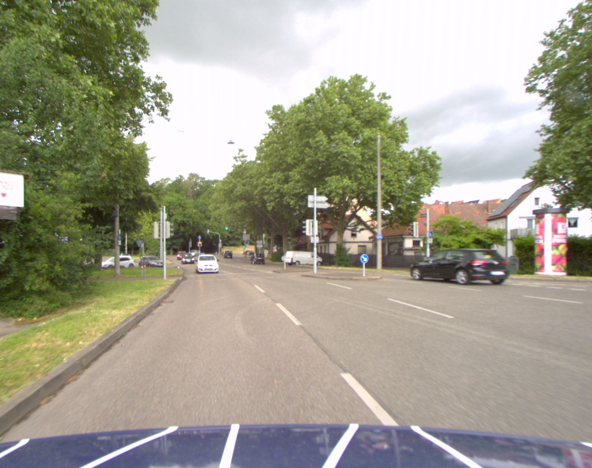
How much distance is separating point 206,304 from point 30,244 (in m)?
5.15

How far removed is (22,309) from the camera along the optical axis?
22.4ft

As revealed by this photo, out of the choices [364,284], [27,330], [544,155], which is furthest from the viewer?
[544,155]

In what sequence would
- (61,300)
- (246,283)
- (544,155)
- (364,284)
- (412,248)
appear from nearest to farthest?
(61,300) < (364,284) < (246,283) < (544,155) < (412,248)

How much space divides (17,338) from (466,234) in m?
30.6

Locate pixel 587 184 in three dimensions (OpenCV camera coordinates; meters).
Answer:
(15.87, -2.67, 22.99)

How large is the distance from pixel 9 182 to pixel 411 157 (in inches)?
1378

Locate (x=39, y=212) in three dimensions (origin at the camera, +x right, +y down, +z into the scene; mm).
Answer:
(-5735, -488, 6996)

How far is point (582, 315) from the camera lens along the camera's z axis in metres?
8.86

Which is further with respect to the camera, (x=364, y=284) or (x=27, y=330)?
(x=364, y=284)

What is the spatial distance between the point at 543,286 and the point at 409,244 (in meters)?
28.9

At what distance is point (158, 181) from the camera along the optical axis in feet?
93.5

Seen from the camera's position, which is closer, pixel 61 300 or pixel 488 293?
pixel 61 300

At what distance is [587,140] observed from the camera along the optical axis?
72.6 ft

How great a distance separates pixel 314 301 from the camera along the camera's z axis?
1094 cm

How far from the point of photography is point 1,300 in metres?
6.87

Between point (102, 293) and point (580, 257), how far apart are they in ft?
119

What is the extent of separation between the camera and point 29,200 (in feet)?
22.0

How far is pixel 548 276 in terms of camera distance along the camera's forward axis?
19849 millimetres

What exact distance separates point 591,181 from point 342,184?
564 inches

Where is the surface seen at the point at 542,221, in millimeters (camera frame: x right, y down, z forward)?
(14006, -641, 23431)

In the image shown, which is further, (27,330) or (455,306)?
(455,306)

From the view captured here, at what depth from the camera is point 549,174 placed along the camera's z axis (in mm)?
24340
